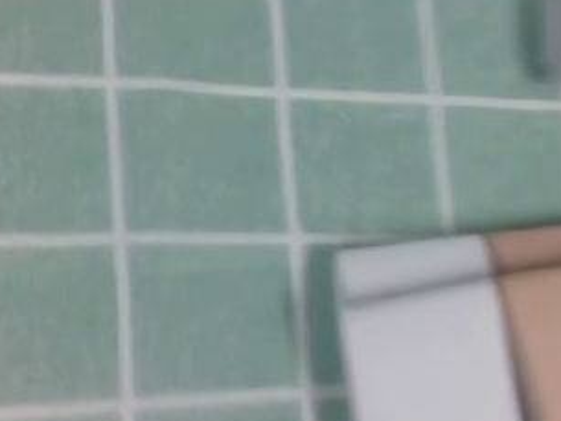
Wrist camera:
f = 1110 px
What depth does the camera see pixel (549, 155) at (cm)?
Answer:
33.5
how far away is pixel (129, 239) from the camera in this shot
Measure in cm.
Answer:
27.9
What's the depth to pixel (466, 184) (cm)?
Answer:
32.0
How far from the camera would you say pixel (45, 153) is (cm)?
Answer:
27.5
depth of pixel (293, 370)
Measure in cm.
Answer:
29.1
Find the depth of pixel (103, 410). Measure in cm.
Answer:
26.9
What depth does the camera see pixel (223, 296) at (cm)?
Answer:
28.7
